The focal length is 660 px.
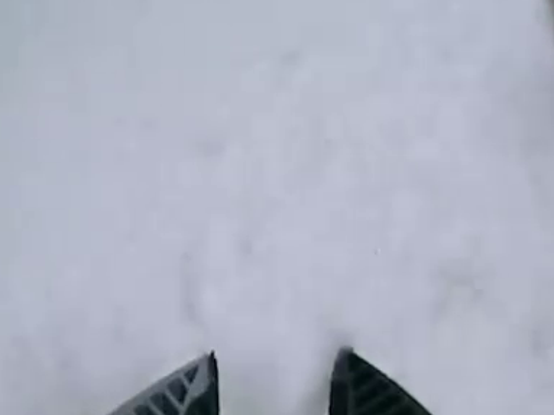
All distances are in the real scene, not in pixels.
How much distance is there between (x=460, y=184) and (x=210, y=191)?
0.069m

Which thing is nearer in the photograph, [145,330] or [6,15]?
[145,330]

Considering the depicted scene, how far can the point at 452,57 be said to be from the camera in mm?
187

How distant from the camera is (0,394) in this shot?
0.610 ft

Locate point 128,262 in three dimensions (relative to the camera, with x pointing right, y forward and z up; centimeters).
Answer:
(-4.4, 19.1, -1.6)

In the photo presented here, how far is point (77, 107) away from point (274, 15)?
0.232ft

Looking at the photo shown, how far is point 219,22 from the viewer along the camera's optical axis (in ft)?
0.703

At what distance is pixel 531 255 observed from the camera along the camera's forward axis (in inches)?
6.30

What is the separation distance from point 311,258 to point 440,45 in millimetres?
70

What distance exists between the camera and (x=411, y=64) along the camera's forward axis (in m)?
0.190

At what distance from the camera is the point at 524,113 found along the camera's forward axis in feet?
0.573

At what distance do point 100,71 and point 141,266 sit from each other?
73 mm

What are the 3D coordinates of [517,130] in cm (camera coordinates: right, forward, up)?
(6.1, 17.3, 1.9)

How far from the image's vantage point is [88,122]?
0.706 ft

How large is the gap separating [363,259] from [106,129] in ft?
0.310

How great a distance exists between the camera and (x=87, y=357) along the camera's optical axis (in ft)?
0.599

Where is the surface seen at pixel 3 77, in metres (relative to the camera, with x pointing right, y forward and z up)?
(-0.097, 0.233, 0.046)

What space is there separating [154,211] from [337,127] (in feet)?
0.194

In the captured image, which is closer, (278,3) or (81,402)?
(81,402)

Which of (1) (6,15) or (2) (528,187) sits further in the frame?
(1) (6,15)

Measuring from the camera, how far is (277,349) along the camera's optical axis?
168 millimetres
